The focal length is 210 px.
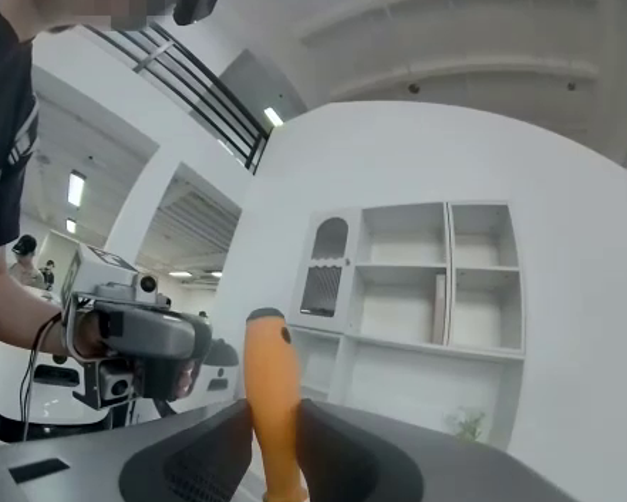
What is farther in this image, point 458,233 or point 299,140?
point 299,140

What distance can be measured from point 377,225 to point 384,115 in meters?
1.211

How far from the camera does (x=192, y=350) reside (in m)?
0.119

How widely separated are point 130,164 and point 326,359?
8.198ft

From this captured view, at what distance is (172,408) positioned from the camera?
27.43 inches

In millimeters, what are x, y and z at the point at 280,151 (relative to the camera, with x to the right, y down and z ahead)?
(-328, -1080, 2274)

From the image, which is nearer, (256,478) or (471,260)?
(256,478)

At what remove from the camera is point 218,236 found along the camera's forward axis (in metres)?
2.979

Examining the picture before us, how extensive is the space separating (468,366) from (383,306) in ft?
1.664

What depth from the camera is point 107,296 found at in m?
0.137

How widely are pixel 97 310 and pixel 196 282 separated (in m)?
5.193

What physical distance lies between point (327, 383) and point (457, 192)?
1312 mm

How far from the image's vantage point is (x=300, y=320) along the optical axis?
0.995 meters

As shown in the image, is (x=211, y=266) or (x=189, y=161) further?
(x=211, y=266)

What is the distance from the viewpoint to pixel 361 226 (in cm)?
112.7

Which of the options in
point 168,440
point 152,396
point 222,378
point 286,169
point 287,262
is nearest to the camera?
point 168,440

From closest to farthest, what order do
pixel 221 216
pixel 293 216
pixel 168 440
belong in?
1. pixel 168 440
2. pixel 293 216
3. pixel 221 216

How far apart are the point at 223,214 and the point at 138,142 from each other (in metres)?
1.189

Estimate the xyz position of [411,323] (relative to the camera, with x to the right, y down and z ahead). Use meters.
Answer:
(0.498, 0.343, 1.002)

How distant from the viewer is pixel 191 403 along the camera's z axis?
0.782m

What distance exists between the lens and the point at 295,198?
1787mm

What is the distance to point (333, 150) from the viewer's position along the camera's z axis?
1.860m

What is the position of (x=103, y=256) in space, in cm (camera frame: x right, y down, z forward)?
(-21.3, -0.5, 16.2)
